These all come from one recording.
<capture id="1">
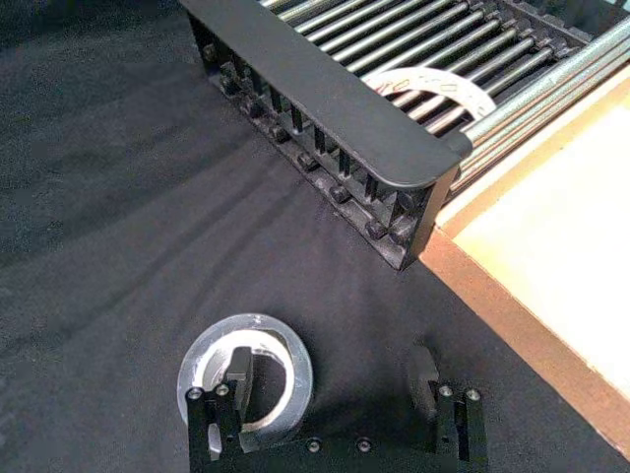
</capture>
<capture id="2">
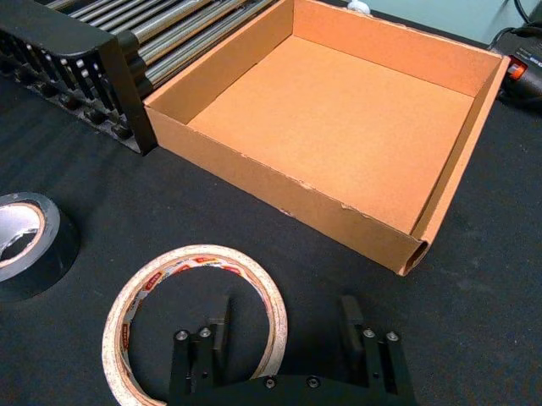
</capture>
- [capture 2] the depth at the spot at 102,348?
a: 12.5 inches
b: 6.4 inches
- b
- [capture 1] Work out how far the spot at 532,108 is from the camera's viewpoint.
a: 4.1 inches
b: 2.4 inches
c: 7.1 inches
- c
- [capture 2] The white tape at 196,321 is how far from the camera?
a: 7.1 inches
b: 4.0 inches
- a
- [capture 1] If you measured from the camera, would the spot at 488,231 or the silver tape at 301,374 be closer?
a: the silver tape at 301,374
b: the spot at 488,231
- a
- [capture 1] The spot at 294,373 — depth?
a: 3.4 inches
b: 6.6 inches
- b
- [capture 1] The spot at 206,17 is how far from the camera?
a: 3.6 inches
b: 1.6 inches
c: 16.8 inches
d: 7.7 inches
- d
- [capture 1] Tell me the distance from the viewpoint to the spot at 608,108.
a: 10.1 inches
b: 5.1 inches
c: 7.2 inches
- a
